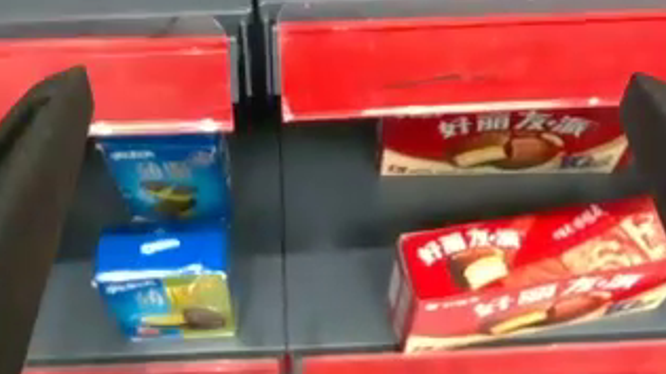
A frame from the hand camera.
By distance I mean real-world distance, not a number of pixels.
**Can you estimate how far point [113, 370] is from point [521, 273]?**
About 355 millimeters, straight-line.

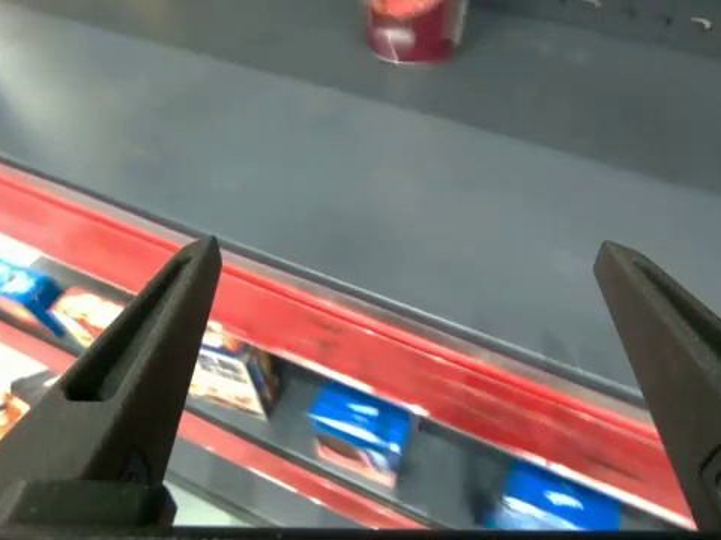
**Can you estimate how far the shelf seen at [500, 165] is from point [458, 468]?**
About 413 millimeters, straight-line.

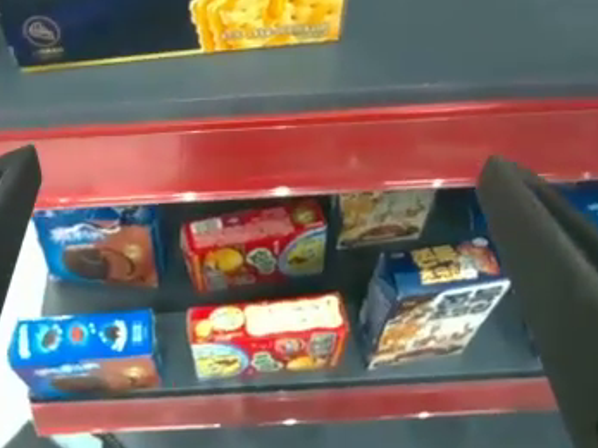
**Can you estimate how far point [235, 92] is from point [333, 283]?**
About 404 millimeters, straight-line.

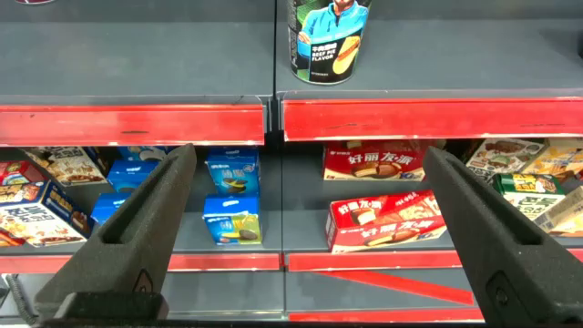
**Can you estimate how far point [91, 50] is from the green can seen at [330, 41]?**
About 269 millimeters, straight-line.

